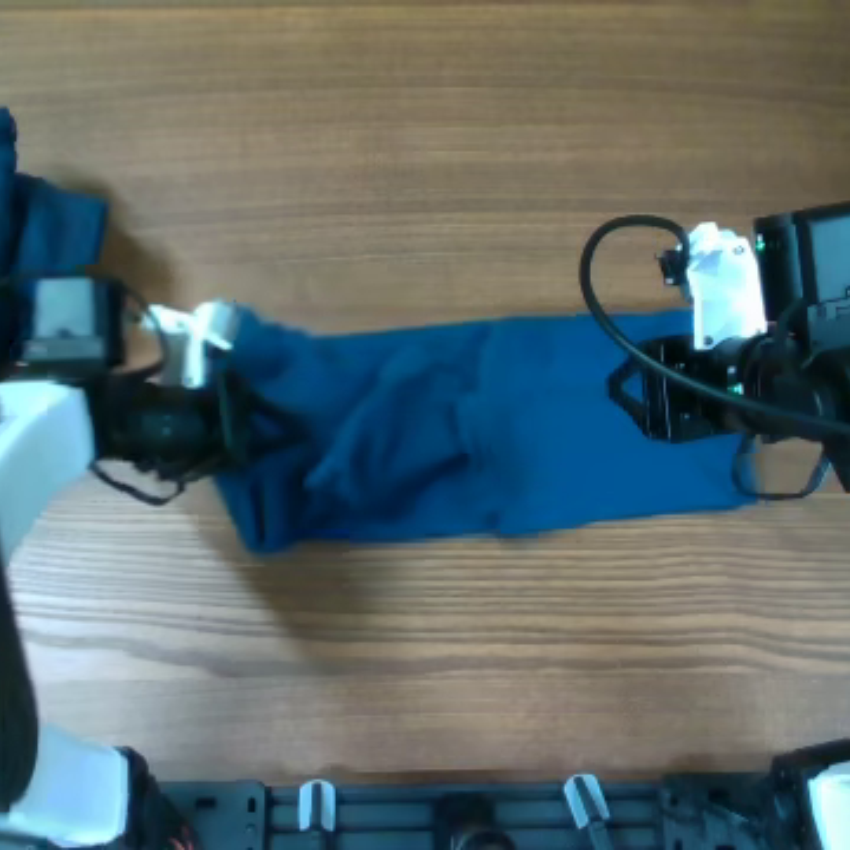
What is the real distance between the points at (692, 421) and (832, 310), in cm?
13.2
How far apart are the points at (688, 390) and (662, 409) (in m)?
0.024
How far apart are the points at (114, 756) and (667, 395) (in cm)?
41.2
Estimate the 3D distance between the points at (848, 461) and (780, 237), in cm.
13.3
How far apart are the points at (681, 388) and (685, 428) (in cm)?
2.5
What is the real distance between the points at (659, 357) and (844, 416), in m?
0.162
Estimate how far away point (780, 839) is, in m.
0.713
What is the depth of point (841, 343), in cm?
57.0
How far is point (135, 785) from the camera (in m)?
0.698
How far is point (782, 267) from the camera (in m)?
0.591
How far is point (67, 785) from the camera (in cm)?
59.9
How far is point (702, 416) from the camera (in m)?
0.680
